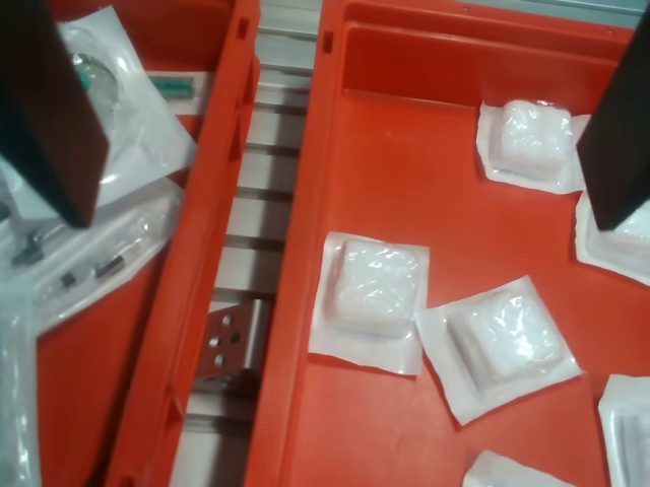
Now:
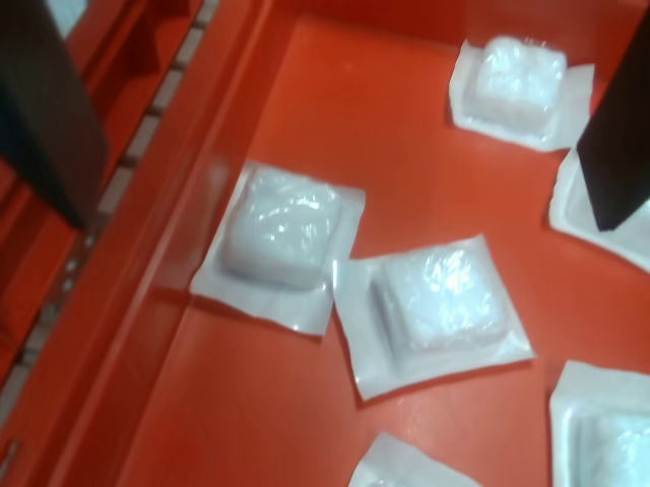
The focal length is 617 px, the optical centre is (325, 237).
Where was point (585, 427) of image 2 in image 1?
[627, 423]
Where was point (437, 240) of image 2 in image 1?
[490, 282]
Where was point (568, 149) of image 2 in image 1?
[581, 191]
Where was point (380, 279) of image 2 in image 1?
[457, 324]
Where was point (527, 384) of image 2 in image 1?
[579, 394]
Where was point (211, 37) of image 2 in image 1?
[307, 144]
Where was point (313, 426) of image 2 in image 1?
[425, 450]
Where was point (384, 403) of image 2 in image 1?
[475, 425]
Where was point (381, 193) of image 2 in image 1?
[438, 246]
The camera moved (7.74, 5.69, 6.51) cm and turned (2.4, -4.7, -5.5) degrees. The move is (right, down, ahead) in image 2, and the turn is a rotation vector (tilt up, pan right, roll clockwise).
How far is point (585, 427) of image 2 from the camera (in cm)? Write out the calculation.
In image 1: (627, 423)
Lens distortion: small
Corrected for the turn = (627, 423) rotated by (-2.4, 4.7, 5.5) degrees = (676, 493)
Disparity in x = 676 − 585 = 91 px
Pixels from centre = 676 − 325 = 351 px
Depth = (focal length × move right − pixels from centre × move ahead) ÷ disparity = (617 × 7.74 − 351 × 6.51) ÷ 91 = (4775.58 − 2285.01) ÷ 91 = 2490.57 ÷ 91 = 27.4 cm
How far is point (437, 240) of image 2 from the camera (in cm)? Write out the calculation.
In image 1: (490, 282)
Lens distortion: small
Corrected for the turn = (490, 282) rotated by (-2.4, 4.7, 5.5) degrees = (540, 328)
Disparity in x = 540 − 437 = 103 px
Pixels from centre = 540 − 325 = 215 px
Depth = (focal length × move right − pixels from centre × move ahead) ÷ disparity = (617 × 7.74 − 215 × 6.51) ÷ 103 = (4775.58 − 1399.65) ÷ 103 = 3375.93 ÷ 103 = 32.8 cm
